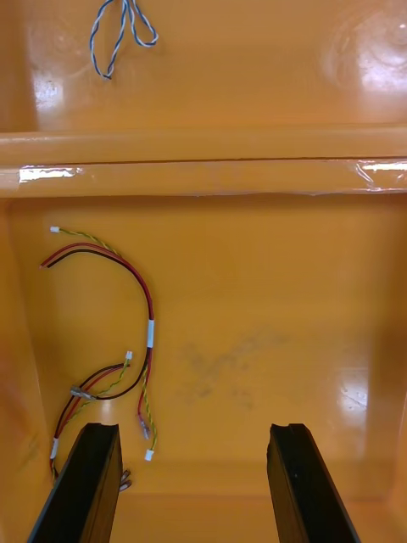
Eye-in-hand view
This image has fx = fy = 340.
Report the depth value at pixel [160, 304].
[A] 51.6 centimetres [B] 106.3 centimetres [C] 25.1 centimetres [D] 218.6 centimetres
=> C
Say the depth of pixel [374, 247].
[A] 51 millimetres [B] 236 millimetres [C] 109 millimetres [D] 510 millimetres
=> B
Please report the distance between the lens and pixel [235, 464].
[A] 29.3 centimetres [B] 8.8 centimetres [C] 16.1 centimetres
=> A
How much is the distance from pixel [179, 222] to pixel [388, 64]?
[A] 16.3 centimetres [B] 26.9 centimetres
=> A
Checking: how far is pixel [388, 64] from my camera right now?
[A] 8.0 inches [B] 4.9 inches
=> A
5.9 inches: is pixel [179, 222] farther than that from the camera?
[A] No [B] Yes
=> B
